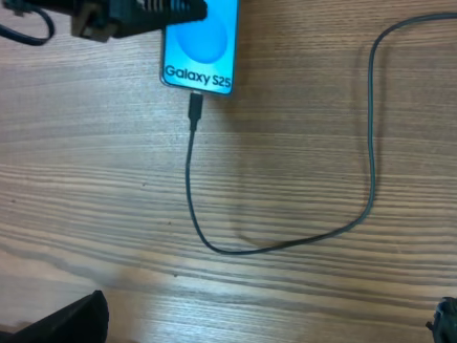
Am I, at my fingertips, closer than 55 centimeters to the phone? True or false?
True.
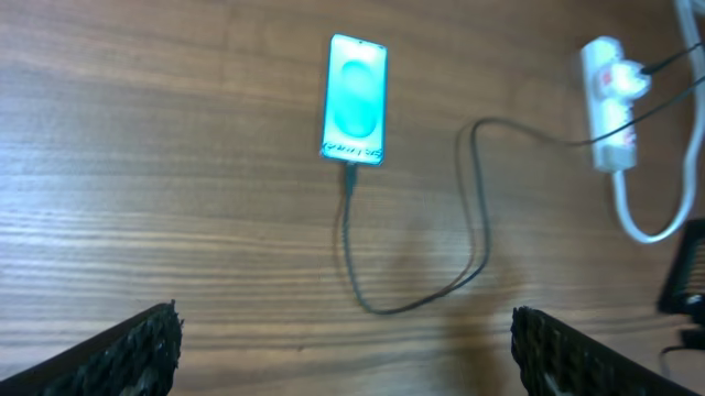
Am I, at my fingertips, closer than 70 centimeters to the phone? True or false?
True.
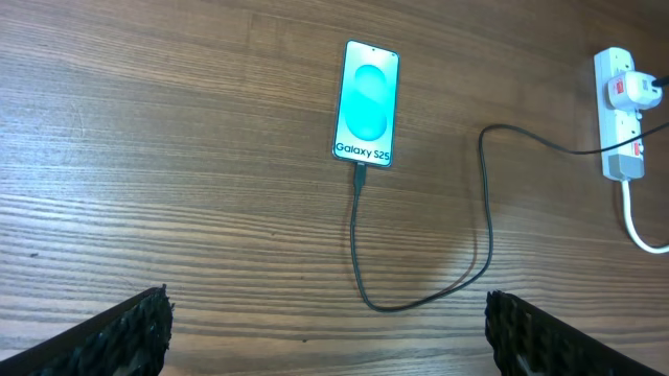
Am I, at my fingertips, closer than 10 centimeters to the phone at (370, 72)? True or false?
False.
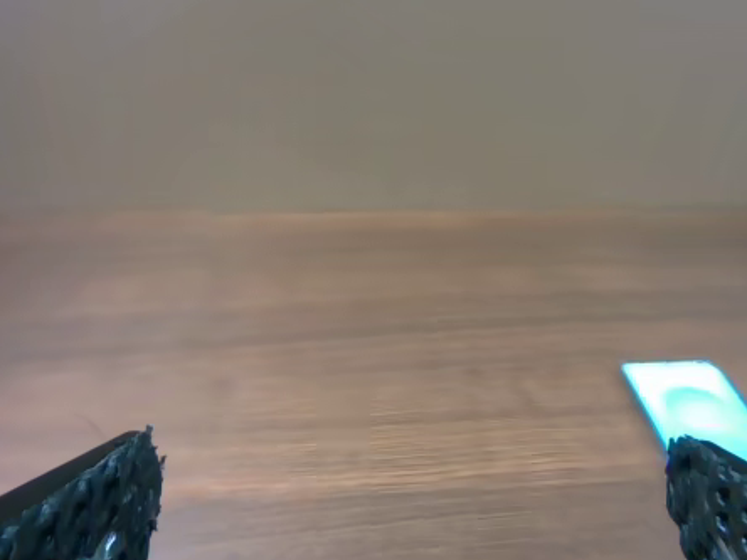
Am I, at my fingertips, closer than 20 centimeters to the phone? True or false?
False.
